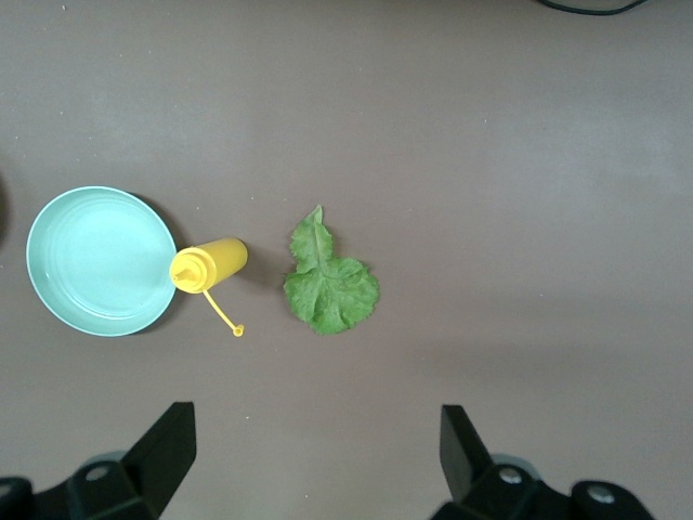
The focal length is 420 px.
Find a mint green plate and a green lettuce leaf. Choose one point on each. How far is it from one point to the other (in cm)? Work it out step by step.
Mint green plate: pixel (100, 246), depth ≈ 55.7 cm
Green lettuce leaf: pixel (332, 293), depth ≈ 56.2 cm
Difference in the image plane ≈ 31.8 cm
Depth difference = 56.2 - 55.7 = 0.5 cm
Straight-line distance = sqrt(difference in the image plane^2 + depth difference^2) = sqrt(31.8^2 + 0.5^2) = 31.8 cm
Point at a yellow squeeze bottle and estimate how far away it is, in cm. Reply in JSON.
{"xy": [200, 265], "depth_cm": 41.5}
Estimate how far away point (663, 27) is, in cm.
51.3
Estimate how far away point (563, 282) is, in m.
0.563
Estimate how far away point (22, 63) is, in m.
0.528
